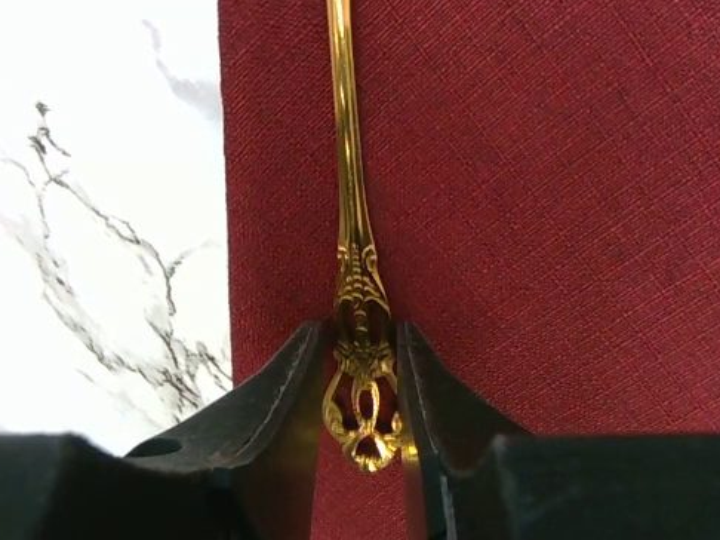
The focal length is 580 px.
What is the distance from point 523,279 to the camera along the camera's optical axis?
13.9cm

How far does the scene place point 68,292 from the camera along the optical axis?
0.17m

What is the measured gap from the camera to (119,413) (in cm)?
18.6

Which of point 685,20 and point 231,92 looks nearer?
point 685,20

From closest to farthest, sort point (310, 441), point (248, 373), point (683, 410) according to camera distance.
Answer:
1. point (310, 441)
2. point (683, 410)
3. point (248, 373)

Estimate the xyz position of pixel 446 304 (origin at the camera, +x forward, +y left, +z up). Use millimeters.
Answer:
(145, -22, -9)

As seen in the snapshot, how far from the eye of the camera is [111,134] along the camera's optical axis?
0.498ft

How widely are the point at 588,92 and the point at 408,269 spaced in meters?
0.06

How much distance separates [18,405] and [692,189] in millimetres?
207

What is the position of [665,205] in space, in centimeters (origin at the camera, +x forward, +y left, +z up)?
(12.6, -6.8, 1.4)

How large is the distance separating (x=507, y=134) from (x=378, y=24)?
3.7cm

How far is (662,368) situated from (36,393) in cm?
18.6

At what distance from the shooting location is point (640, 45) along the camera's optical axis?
0.12 meters

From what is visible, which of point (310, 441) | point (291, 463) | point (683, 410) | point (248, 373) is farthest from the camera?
point (248, 373)

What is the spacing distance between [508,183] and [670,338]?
5.5 centimetres

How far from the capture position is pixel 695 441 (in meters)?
0.03

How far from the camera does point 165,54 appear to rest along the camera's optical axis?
14.1cm

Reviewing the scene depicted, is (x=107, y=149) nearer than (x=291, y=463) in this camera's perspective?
No

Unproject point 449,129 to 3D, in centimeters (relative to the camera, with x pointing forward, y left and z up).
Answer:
(13.0, -2.0, 3.2)

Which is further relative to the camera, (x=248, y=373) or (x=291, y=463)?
(x=248, y=373)

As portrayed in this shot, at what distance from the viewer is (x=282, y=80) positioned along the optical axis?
0.13 metres

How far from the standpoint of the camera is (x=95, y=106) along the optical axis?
150mm
